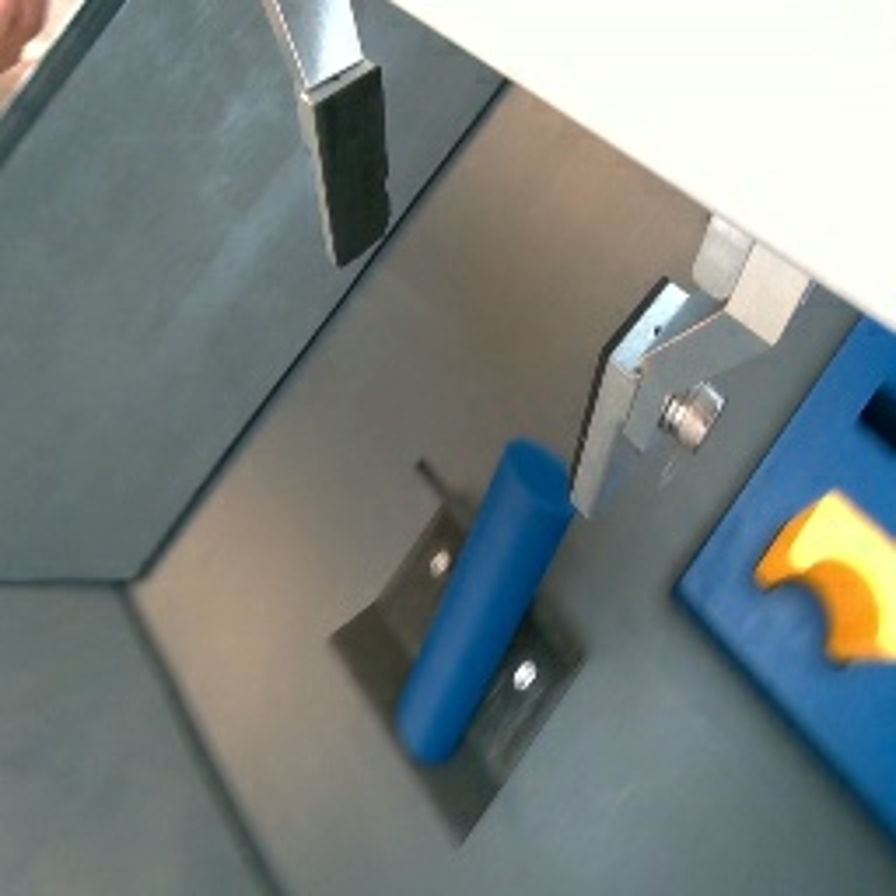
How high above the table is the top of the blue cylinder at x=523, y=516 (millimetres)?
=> 124
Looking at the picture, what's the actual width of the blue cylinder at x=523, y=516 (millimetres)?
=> 40
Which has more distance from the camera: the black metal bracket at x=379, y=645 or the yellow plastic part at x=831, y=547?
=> black metal bracket
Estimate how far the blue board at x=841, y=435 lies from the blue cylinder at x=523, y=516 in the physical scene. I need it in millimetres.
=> 176
